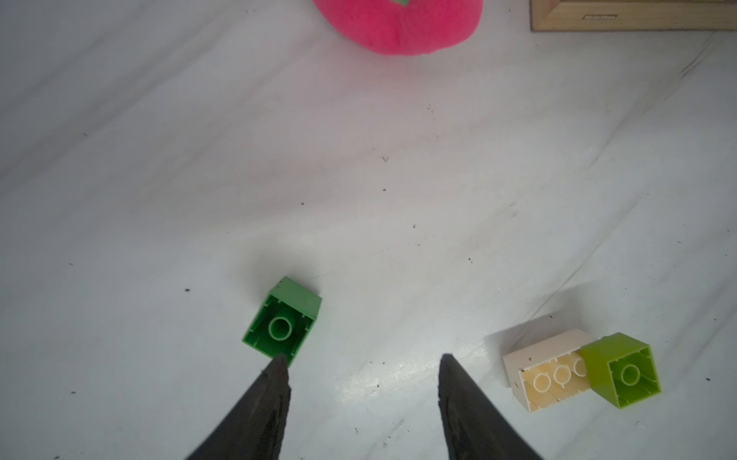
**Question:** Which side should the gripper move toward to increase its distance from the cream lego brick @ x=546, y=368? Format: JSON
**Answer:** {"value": "left"}

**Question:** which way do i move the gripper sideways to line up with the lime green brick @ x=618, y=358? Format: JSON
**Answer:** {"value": "right"}

